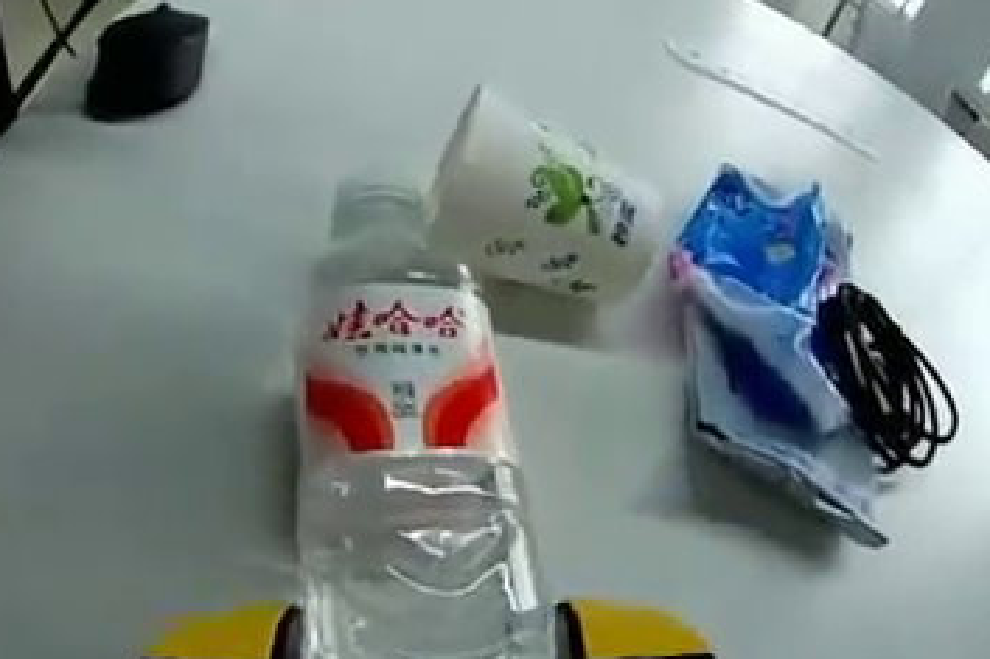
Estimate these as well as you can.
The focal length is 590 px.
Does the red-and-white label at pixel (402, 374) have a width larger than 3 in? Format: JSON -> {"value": false}
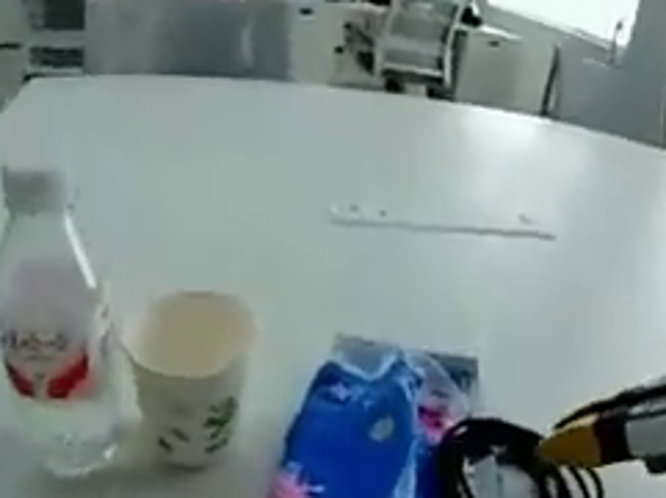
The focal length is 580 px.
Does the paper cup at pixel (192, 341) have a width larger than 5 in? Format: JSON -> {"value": false}
